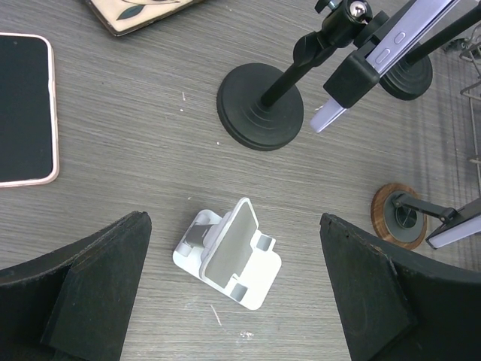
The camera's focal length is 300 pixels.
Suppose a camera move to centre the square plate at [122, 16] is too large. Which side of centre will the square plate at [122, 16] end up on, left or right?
Right.
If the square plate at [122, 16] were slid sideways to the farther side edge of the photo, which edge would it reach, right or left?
Right.
